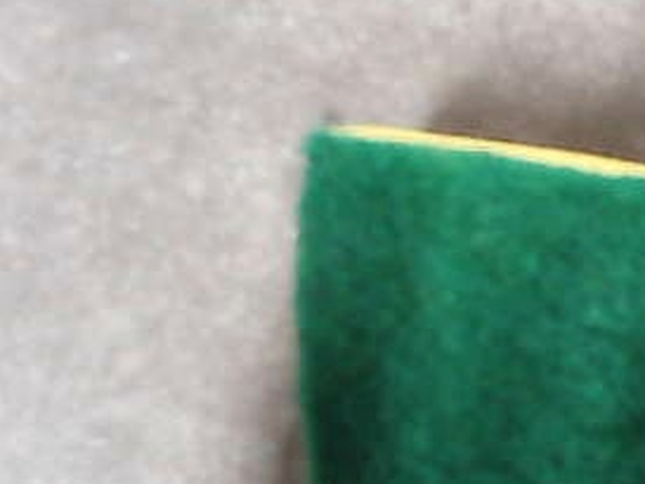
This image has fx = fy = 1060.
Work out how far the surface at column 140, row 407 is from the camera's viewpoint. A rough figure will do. 153 mm
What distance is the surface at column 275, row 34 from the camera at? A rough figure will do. 152 mm
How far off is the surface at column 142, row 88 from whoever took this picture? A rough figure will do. 156 mm
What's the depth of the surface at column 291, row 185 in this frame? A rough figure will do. 150 mm
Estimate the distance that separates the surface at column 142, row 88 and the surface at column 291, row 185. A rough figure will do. 24 mm
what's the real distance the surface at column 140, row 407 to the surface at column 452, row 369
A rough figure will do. 62 mm
